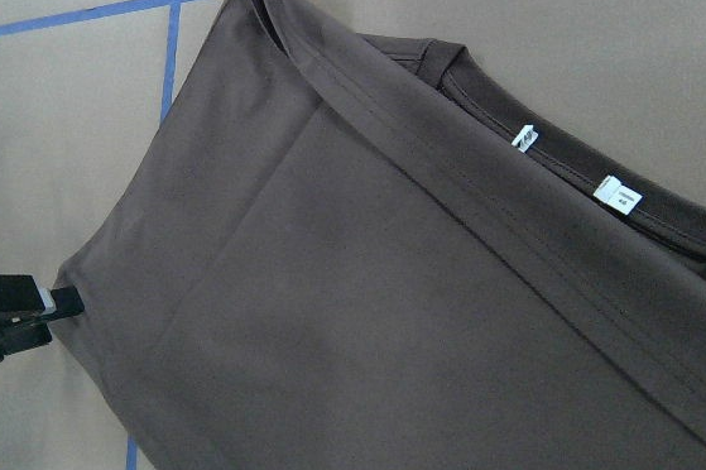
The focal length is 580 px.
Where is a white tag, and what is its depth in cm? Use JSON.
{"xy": [610, 192], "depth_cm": 29.5}
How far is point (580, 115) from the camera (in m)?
0.305
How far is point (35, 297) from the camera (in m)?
0.402
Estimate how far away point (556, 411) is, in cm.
29.7
